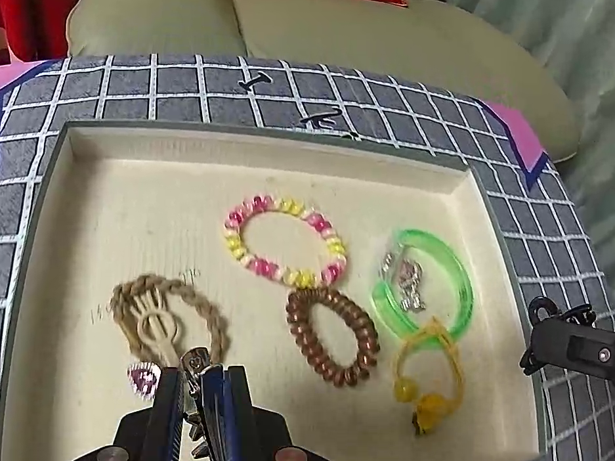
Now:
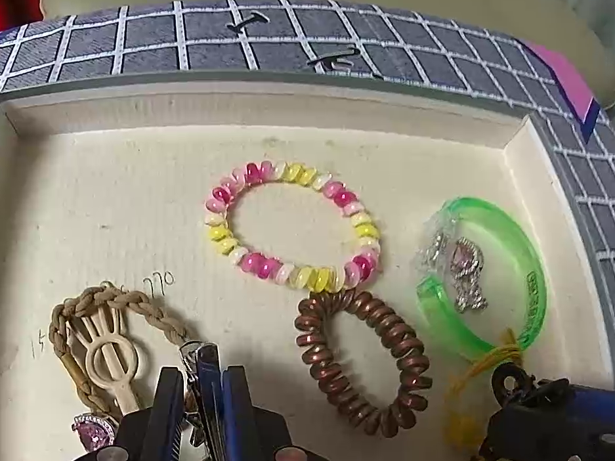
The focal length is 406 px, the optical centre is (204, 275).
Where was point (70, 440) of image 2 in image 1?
[124, 383]
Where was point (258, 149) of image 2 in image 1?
[262, 185]
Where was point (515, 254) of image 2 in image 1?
[449, 272]
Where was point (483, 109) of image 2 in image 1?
[434, 164]
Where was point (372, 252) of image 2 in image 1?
[340, 263]
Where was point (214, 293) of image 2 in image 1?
[229, 285]
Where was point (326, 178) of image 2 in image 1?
[310, 211]
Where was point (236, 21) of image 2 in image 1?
[246, 79]
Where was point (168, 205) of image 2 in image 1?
[196, 221]
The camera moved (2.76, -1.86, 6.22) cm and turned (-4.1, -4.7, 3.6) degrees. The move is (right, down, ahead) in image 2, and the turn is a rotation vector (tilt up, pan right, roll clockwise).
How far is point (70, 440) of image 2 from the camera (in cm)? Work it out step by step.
In image 1: (124, 383)
Lens distortion: too large to triangulate
Depth by eye ≈ 13.5 cm
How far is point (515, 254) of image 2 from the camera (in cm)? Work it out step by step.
In image 1: (449, 272)
Lens distortion: too large to triangulate
Depth by eye ≈ 16.0 cm
